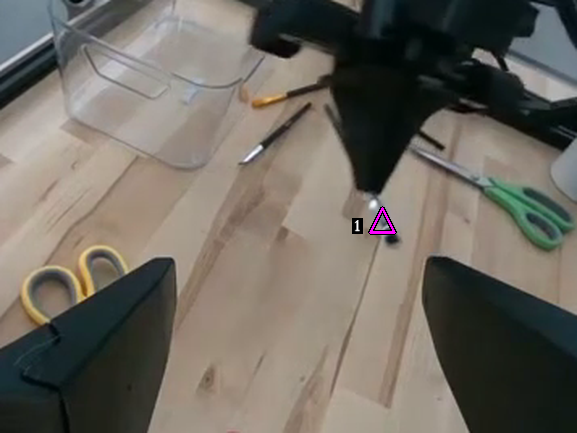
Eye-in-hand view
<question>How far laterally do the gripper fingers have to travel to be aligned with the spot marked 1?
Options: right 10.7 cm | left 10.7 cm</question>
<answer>right 10.7 cm</answer>
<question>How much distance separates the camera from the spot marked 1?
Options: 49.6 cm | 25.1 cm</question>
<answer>49.6 cm</answer>
